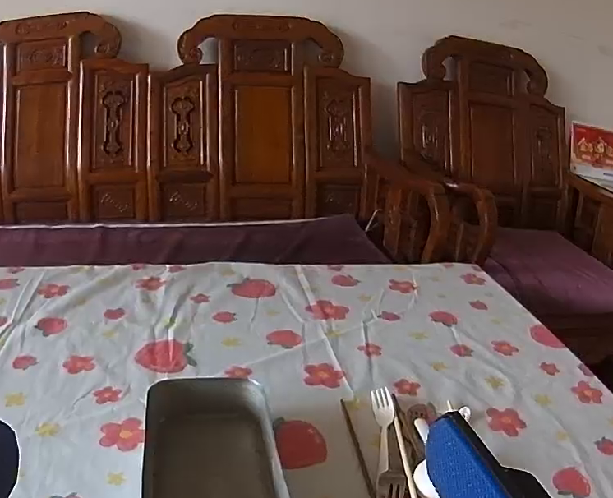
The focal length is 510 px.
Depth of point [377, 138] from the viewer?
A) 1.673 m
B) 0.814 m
A
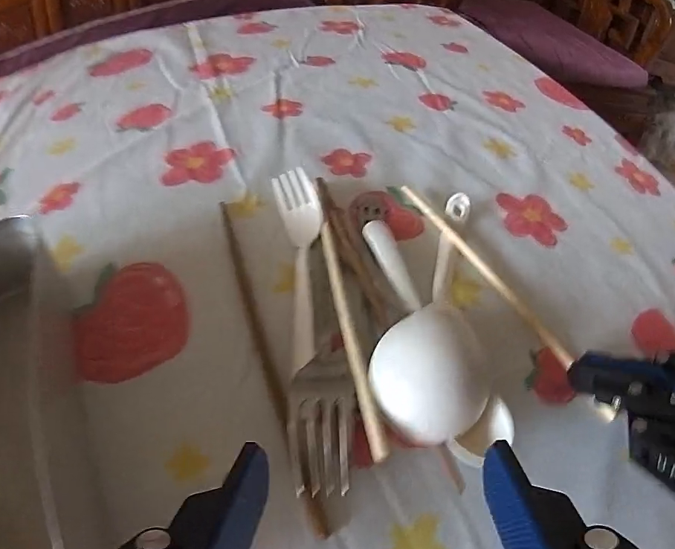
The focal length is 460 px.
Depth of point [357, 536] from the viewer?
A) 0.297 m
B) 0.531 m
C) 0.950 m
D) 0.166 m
D
